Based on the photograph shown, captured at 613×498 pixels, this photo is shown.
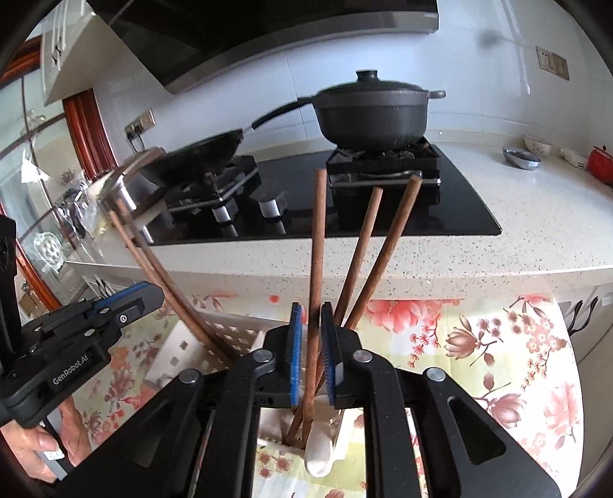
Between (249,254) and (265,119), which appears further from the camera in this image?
(265,119)

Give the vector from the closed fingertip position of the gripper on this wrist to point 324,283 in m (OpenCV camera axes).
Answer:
(0.018, -0.002, 0.138)

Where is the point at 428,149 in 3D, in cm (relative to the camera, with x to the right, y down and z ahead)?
(21.6, -18.6, 35.7)

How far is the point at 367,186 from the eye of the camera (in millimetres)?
411

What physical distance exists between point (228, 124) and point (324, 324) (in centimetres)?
89.4

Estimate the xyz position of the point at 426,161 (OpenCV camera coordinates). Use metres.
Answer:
(0.206, -0.159, 0.351)

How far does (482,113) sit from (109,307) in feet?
3.043

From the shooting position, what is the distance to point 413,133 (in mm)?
350

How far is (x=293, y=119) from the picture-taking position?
0.710 m

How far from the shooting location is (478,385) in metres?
0.189

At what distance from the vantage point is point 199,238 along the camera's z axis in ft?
1.355

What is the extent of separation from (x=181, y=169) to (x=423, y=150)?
510 millimetres

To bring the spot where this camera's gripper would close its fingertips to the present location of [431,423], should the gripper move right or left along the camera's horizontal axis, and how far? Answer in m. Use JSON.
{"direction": "right", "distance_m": 0.036}

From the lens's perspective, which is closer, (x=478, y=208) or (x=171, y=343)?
(x=171, y=343)

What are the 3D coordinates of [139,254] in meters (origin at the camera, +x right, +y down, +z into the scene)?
(-0.127, 0.001, 0.145)

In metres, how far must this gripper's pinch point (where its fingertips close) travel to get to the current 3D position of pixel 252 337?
0.074

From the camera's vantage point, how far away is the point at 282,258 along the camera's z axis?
0.307 meters

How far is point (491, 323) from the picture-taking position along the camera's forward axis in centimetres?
24.3

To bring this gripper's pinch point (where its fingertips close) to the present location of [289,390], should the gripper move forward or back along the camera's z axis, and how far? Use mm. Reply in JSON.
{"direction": "back", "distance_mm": 62}

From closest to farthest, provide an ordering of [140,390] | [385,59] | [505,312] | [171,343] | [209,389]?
[209,389] → [171,343] → [505,312] → [140,390] → [385,59]

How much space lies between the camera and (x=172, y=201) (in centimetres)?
56.5

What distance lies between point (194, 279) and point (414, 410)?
35.5cm

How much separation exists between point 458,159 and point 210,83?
865mm

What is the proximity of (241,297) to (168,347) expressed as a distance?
0.698 feet

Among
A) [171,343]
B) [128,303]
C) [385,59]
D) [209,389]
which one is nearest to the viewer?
[209,389]

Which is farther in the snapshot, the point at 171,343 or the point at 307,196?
the point at 307,196

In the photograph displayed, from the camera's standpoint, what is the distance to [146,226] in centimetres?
57.3
